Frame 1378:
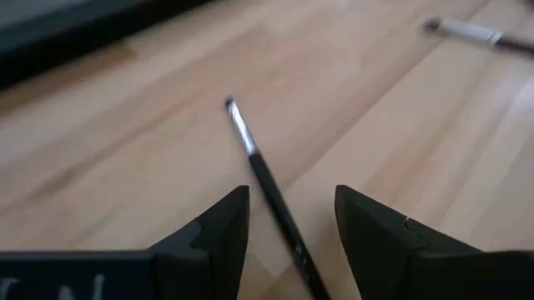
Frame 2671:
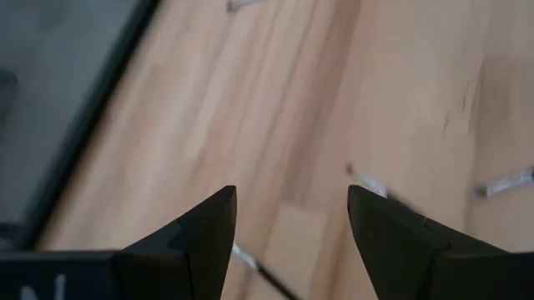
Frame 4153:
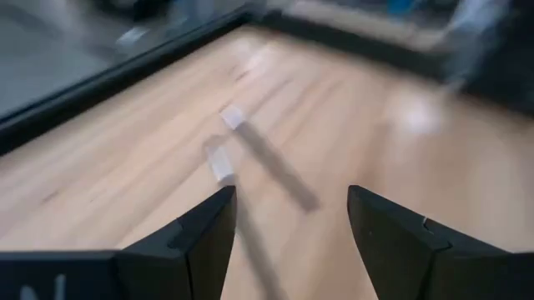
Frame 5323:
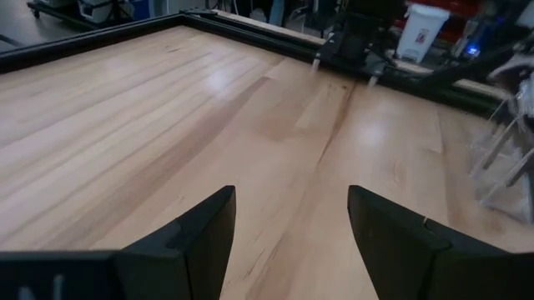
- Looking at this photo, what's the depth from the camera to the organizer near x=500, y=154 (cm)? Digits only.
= 30.5
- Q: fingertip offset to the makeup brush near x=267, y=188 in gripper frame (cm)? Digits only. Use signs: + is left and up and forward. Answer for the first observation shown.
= [1.1, 0.1, 0.8]
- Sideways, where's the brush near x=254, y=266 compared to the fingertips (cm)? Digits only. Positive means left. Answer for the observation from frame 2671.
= 2.2
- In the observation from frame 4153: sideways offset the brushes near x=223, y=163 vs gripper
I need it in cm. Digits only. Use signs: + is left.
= 4.8
